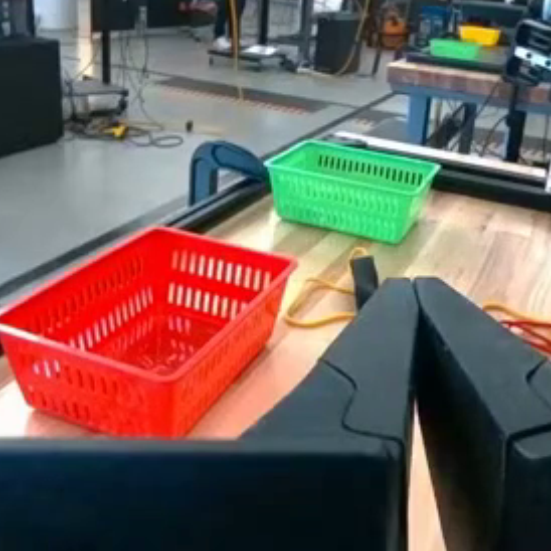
> 9 centimeters wide hole, the red basket at (x=137, y=334) pass or not
No
> the green basket at (x=346, y=190) vs the red basket at (x=137, y=334), which is further away
The green basket
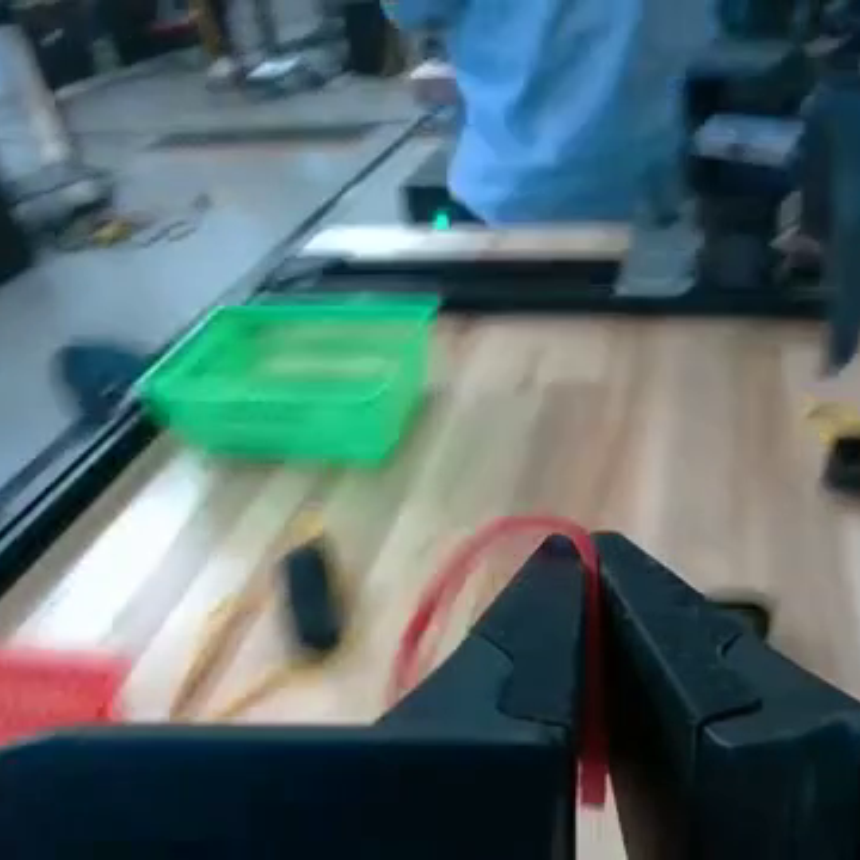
> 8.6 centimeters wide hole, the green basket at (x=299, y=345) pass or not
No
